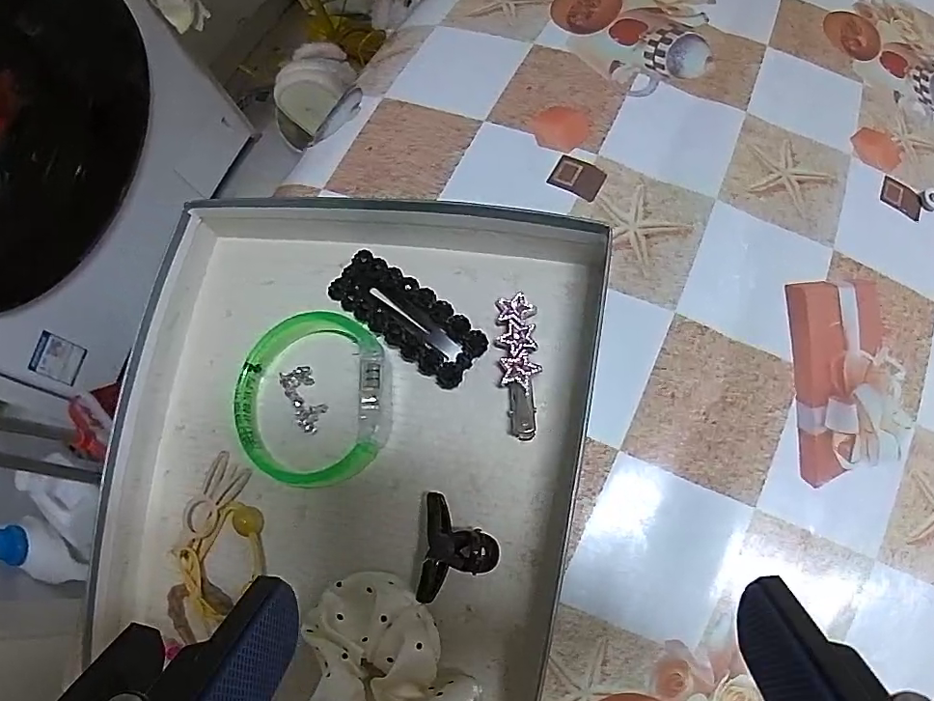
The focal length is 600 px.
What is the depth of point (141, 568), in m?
0.249
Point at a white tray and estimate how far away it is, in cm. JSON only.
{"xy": [243, 267], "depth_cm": 27.3}
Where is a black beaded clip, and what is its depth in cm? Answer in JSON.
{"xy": [421, 324], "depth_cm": 24.7}
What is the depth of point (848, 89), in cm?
26.6
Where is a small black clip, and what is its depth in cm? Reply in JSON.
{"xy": [469, 550], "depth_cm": 22.2}
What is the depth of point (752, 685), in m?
0.215
